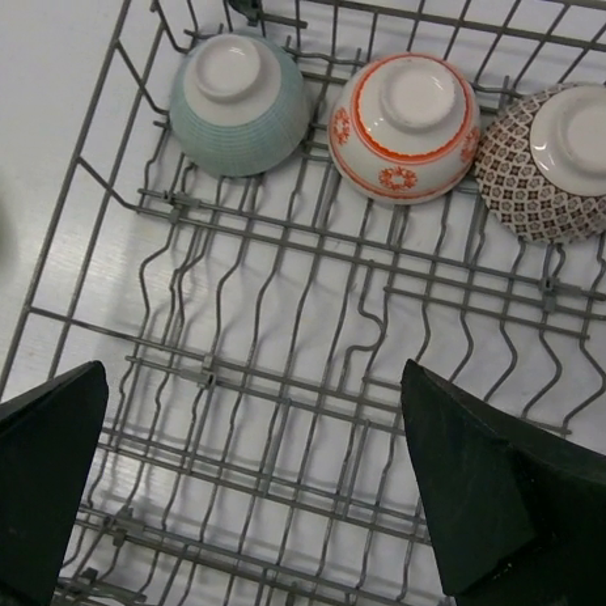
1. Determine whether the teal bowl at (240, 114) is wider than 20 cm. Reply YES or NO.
NO.
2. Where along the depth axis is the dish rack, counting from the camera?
39.8 cm.
